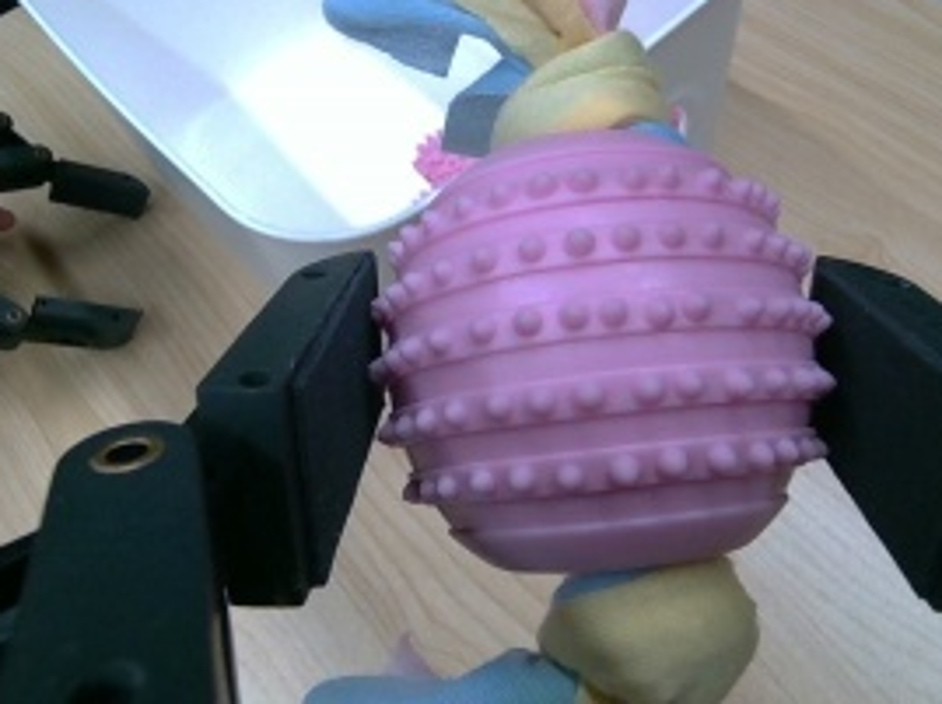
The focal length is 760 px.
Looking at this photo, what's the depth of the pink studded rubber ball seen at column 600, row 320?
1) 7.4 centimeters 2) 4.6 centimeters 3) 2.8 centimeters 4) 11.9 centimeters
1) 7.4 centimeters
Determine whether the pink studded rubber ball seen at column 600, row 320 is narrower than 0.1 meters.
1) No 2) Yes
2) Yes
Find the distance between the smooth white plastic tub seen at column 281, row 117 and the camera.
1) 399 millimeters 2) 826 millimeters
1) 399 millimeters
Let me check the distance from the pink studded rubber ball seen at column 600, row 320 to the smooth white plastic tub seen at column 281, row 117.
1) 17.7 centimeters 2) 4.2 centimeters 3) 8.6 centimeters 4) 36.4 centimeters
4) 36.4 centimeters
